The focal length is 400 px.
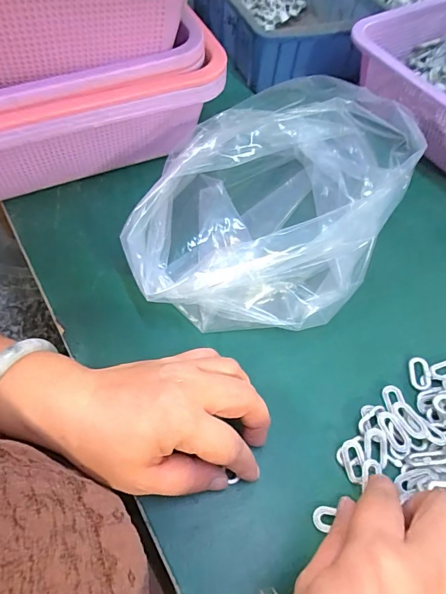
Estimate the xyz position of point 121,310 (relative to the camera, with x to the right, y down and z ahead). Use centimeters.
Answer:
(-8.0, 1.1, 31.6)

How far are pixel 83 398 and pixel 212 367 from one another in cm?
7.5

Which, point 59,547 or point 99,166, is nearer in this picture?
point 59,547

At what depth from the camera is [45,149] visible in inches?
12.53

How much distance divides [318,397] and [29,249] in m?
0.26

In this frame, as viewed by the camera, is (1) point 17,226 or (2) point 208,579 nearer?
(2) point 208,579

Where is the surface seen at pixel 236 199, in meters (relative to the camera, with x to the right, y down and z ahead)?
(0.013, -0.092, 0.379)

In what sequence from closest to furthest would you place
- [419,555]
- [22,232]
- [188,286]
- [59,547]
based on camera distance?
[59,547], [419,555], [188,286], [22,232]

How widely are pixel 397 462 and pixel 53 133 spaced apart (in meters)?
0.34

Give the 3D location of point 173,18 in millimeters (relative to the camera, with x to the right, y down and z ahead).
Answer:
(-38, -216, 310)

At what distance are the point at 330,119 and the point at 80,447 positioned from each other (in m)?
0.33

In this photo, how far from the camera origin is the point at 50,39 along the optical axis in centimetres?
27.3

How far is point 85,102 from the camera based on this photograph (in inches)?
11.82

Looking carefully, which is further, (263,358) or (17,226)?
(17,226)

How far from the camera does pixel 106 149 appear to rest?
352 millimetres

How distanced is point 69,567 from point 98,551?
0.02 metres

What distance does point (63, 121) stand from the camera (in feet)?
0.98

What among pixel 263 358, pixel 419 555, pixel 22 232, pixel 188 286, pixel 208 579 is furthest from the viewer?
pixel 22 232

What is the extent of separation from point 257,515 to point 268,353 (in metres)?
0.11

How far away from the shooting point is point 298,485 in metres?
0.26

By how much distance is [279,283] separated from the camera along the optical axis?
293 mm

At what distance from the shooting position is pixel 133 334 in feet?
1.00

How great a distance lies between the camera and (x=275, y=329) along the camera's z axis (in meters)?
0.31
